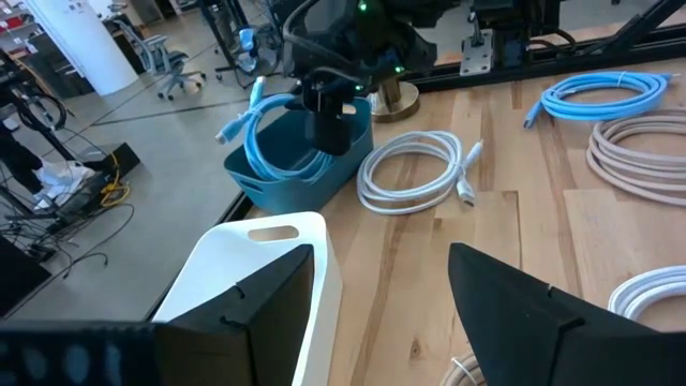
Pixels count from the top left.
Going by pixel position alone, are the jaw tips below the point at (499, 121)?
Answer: yes
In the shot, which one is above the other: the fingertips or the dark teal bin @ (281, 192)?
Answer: the dark teal bin @ (281, 192)
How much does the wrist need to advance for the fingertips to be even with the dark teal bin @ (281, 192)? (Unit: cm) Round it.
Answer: roughly 31 centimetres
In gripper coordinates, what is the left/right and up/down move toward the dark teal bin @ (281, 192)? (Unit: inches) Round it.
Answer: 4 inches left, 3 inches down
